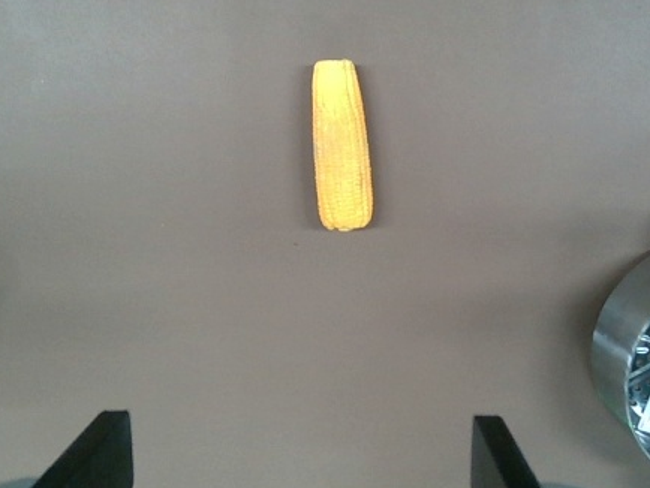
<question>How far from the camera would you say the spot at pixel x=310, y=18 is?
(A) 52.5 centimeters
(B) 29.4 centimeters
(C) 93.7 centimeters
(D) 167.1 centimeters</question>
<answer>A</answer>
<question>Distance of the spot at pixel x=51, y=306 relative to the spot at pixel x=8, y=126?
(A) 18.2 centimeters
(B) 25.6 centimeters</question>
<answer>A</answer>
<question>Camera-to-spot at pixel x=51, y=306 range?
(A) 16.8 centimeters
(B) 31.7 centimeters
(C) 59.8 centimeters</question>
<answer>C</answer>
